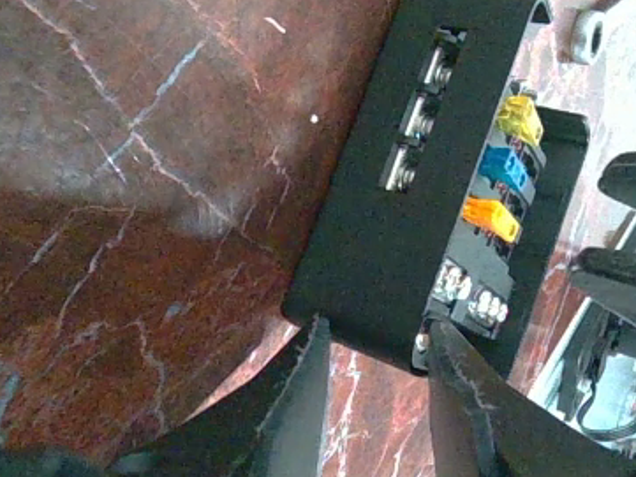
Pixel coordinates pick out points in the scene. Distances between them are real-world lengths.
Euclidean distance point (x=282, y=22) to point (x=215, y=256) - 4.5cm
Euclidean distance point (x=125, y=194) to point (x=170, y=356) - 3.4cm
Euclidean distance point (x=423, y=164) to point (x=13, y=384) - 8.6cm
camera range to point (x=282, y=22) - 12.9cm
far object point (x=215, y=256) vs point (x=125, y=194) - Point (x=215, y=256)
